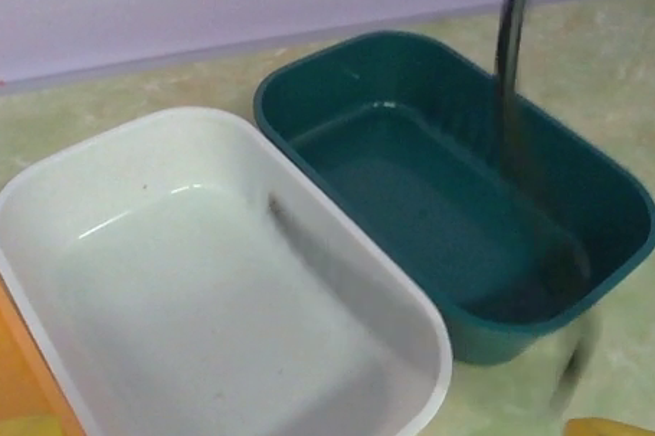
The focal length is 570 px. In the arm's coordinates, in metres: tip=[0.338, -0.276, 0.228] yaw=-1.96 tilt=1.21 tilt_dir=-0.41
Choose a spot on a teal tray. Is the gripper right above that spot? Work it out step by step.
Teal tray: at (621, 199)
Where the gripper would land: below the picture
Gap right in the picture ~ 0.198 m
Gap up in the picture ~ 0.202 m
Picture right, in the arm's axes = (cos(yaw), sin(yaw)) = (cos(-1.96), sin(-1.96)) = (-0.379, -0.925)
Picture up, in the arm's axes = (-sin(yaw), cos(yaw)) = (0.925, -0.379)
Move = gap right * picture right + gap up * picture up = 0.198 * (-0.379, -0.925) + 0.202 * (0.925, -0.379) = (0.112, -0.260) m
Goal = tip + move = (0.338, -0.276) + (0.112, -0.260) = (0.450, -0.536) m
Length of the move = sqrt(0.112**2 + (-0.260)**2) = 0.283 m
Lined up (within 0.02 m)? 0.283 >= 0.02, so no
